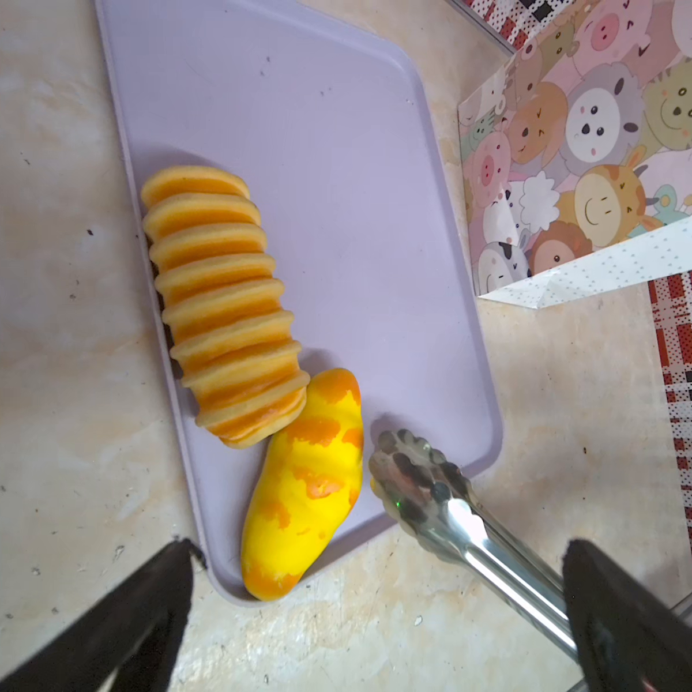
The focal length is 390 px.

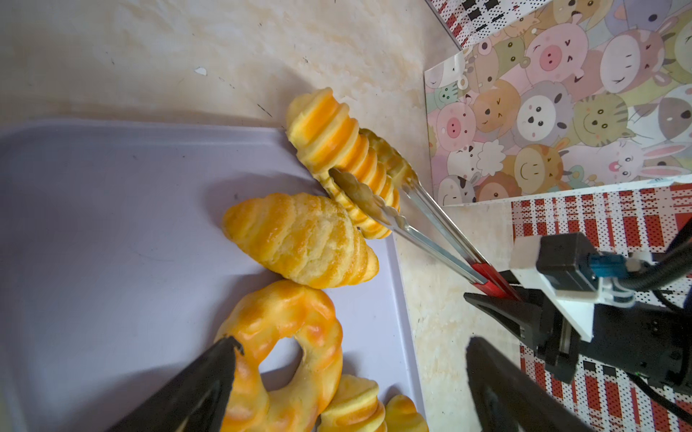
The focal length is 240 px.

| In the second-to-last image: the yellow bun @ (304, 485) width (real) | 6 cm. |
